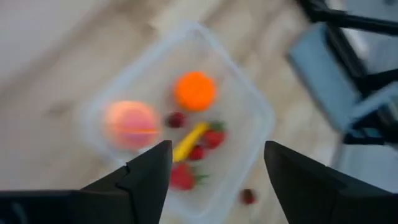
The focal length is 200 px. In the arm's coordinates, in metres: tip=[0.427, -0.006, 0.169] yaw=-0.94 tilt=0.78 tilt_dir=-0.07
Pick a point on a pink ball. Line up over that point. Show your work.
Pink ball: pixel (131, 125)
Spot straight below the gripper: (139, 154)
Offset right in the image: about -0.022 m
Offset up in the image: about 0.027 m
Image right, in the arm's axes = (cos(yaw), sin(yaw)) = (cos(-0.94), sin(-0.94)) = (0.590, -0.808)
Image up, in the arm's axes = (-sin(yaw), cos(yaw)) = (0.808, 0.590)
Move = offset right * image right + offset up * image up = -0.022 * (0.590, -0.808) + 0.027 * (0.808, 0.590) = (0.009, 0.034) m
Goal = tip + move = (0.427, -0.006) + (0.009, 0.034) = (0.436, 0.028) m
Distance to move = sqrt(0.009^2 + 0.034^2) = 0.035 m
Lined up to begin with (within 0.02 m)? 0.035 >= 0.02, so no
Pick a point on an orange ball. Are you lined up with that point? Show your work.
Orange ball: pixel (194, 90)
Spot straight below the gripper: (139, 154)
Offset right in the image: about 0.049 m
Offset up in the image: about 0.076 m
Image right, in the arm's axes = (cos(yaw), sin(yaw)) = (cos(-0.94), sin(-0.94)) = (0.590, -0.808)
Image up, in the arm's axes = (-sin(yaw), cos(yaw)) = (0.808, 0.590)
Move = offset right * image right + offset up * image up = 0.049 * (0.590, -0.808) + 0.076 * (0.808, 0.590) = (0.090, 0.005) m
Goal = tip + move = (0.427, -0.006) + (0.090, 0.005) = (0.517, -0.001) m
Distance to move = sqrt(0.090^2 + 0.005^2) = 0.090 m
Lined up (within 0.02 m)? 0.090 >= 0.02, so no
